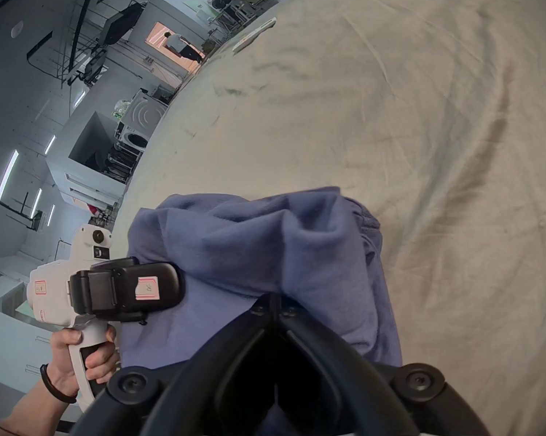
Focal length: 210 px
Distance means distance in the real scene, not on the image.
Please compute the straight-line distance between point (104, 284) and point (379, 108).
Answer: 25.6 centimetres
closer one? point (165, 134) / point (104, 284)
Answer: point (104, 284)
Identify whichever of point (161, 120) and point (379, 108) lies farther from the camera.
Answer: point (161, 120)
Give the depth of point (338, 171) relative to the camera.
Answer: 12.7 centimetres
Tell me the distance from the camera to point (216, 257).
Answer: 12.1 centimetres
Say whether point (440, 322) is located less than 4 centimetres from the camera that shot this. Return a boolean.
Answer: false
